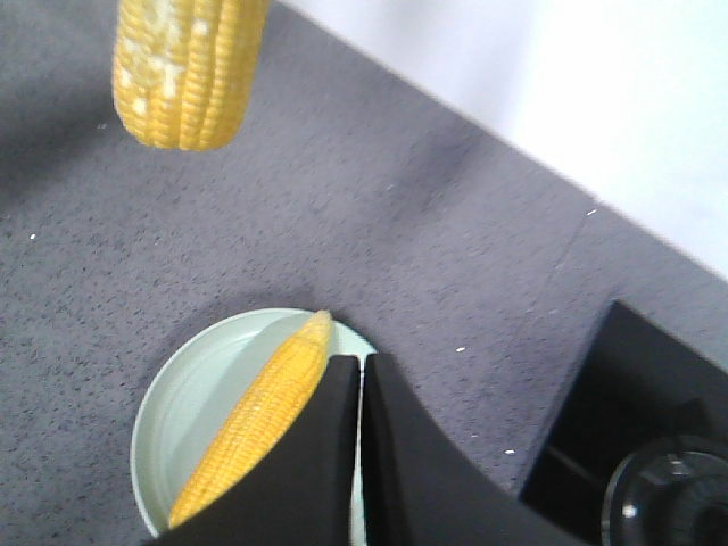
* **point (232, 16) z-depth:** 7.8in
* **point (287, 152) depth estimate:** 22.0in
* **distance from point (490, 313) to point (160, 77):** 14.9in
* **camera depth of point (490, 313):** 20.1in
* **range to point (321, 99):** 23.7in
* **point (602, 507) distance to camera:** 17.2in
